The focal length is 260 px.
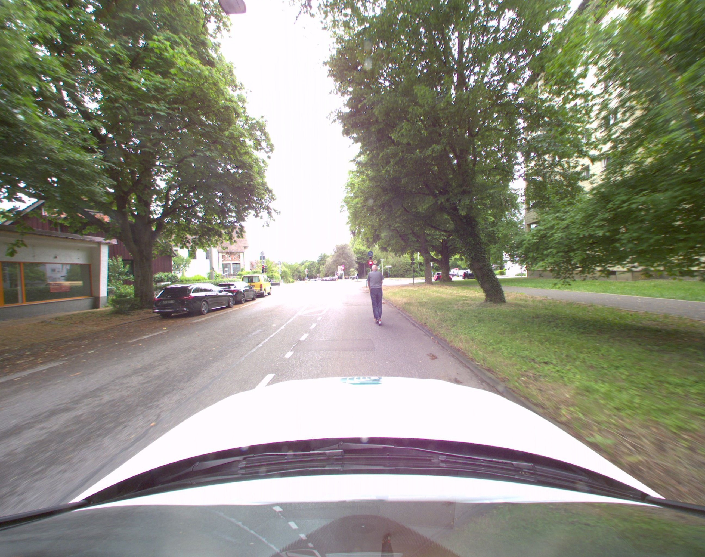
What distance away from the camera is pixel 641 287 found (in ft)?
42.7

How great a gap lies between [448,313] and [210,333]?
710 centimetres

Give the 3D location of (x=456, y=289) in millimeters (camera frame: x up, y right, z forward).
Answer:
(-789, 6324, 16803)

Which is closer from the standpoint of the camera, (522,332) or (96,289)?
(522,332)

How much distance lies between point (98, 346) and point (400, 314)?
8.95 meters

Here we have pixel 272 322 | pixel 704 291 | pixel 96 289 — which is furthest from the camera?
pixel 96 289

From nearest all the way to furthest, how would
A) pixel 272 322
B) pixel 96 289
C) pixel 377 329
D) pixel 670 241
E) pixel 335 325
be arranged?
pixel 670 241, pixel 377 329, pixel 335 325, pixel 272 322, pixel 96 289

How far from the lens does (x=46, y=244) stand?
13.1m

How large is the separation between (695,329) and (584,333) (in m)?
2.10

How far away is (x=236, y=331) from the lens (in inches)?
299

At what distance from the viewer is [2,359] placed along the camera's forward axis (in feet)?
18.1

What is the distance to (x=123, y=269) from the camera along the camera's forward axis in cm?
1817

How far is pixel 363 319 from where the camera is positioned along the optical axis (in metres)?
9.29

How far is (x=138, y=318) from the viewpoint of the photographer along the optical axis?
10.9 m

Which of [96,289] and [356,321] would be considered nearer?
[356,321]

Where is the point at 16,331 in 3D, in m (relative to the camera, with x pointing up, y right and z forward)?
(-1.77, -11.11, 8.59)

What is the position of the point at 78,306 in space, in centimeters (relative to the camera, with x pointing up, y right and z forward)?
(-164, -1541, 1457)

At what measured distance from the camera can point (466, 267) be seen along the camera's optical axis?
9.70m

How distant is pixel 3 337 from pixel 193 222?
24.3 feet

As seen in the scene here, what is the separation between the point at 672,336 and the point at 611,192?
3083mm

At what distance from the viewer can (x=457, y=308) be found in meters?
9.11

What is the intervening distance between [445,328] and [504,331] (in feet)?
4.23

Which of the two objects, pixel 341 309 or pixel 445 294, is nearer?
pixel 341 309
